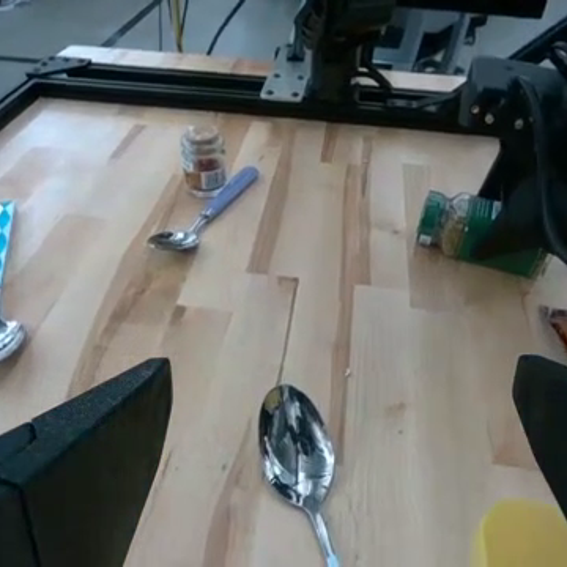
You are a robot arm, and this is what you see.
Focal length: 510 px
**Question:** Compare the depth of the jar at (203, 151) and the spoon at (295, 443). Which is farther?
1) the jar
2) the spoon
**Answer:** 1

**Question:** Jaw opening for the jar at (203, 151)?
1) 8.0 cm
2) 3.9 cm
**Answer:** 2

**Question:** Please, the length of the jar at (203, 151)?
1) 13.6 cm
2) 60.6 cm
3) 6.4 cm
4) 28.7 cm
**Answer:** 3

**Question:** What's the as-the-crow-flies distance from the jar at (203, 151) to the spoon at (295, 443)?
1) 29.0 cm
2) 13.8 cm
**Answer:** 1

